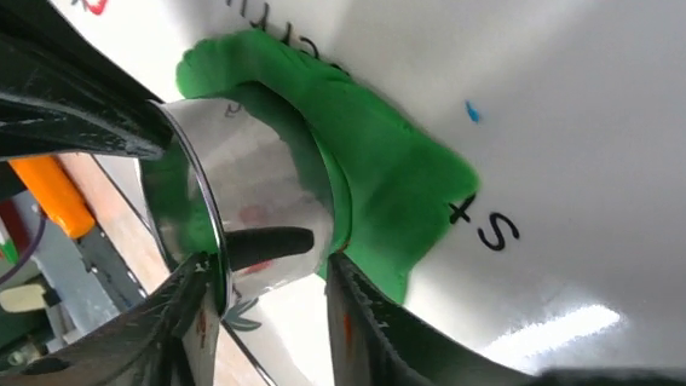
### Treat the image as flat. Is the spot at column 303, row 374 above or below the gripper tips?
Below.

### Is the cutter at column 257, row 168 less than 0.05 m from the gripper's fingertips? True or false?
True.

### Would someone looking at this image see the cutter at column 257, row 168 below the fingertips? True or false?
False.

